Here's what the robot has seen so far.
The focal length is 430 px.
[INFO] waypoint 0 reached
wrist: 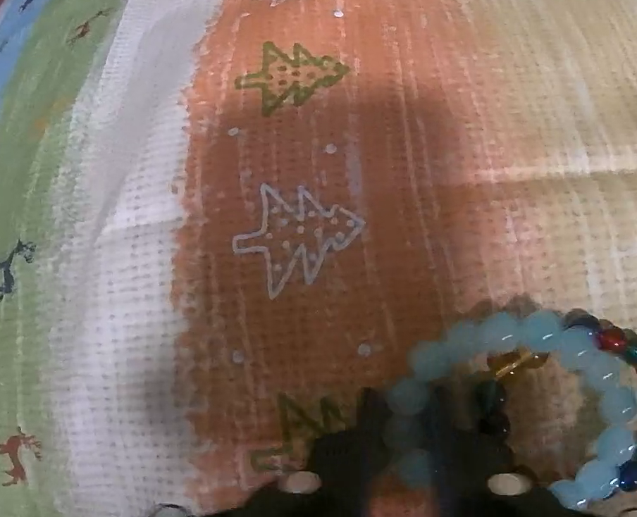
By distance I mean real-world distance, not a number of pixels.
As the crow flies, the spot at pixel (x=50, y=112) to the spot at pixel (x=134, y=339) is 15.1cm.
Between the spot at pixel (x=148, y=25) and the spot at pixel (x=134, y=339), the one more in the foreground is the spot at pixel (x=134, y=339).
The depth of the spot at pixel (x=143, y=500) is 11.6cm.
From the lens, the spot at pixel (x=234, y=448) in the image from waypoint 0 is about 11.6cm away.
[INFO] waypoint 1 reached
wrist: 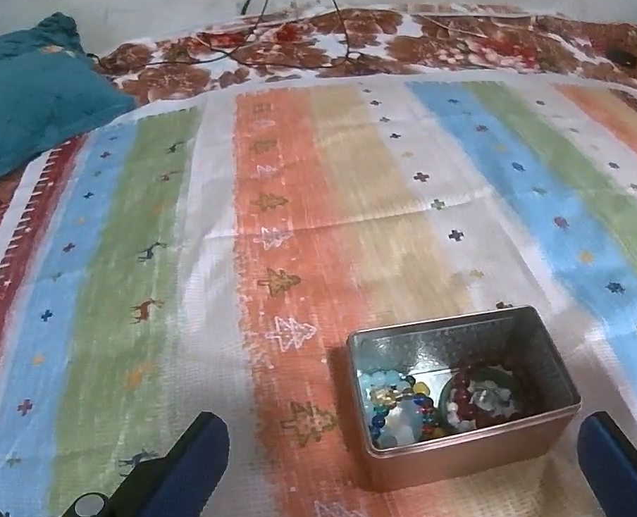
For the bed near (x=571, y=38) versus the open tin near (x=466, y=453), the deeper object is the bed.
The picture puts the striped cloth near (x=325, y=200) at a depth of 50.5cm.
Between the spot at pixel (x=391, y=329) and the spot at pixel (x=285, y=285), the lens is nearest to the spot at pixel (x=391, y=329).
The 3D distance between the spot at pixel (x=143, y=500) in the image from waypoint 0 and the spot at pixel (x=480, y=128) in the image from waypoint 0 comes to 16.5cm.
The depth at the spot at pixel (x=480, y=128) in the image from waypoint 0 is 13.4cm.
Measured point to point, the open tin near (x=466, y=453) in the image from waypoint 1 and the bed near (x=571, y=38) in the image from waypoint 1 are 117.1cm apart.
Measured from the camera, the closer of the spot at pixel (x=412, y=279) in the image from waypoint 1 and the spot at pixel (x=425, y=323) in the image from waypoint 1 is the spot at pixel (x=425, y=323) in the image from waypoint 1.
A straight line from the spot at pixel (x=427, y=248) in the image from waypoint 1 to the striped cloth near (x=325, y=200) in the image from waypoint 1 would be 13.9cm long.
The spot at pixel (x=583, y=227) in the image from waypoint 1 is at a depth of 44.3cm.
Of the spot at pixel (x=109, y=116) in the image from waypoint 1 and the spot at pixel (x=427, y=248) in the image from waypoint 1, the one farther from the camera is the spot at pixel (x=109, y=116) in the image from waypoint 1.
